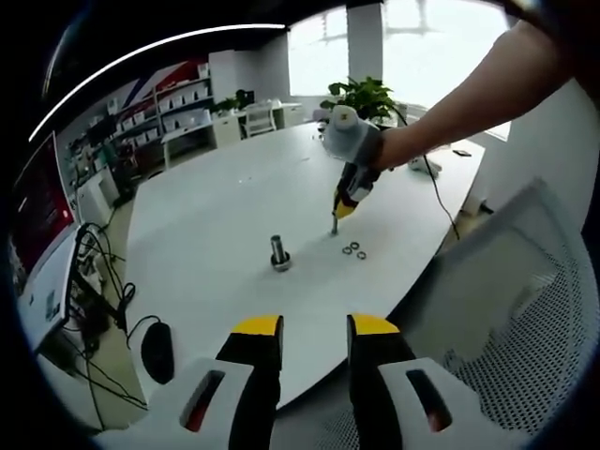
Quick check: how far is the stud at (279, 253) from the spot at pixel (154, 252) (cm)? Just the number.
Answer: 36.4
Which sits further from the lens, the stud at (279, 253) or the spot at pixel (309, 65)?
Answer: spot at pixel (309, 65)
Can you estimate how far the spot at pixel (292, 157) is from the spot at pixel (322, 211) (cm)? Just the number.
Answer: 42.1
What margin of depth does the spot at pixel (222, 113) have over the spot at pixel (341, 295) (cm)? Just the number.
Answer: 256.2
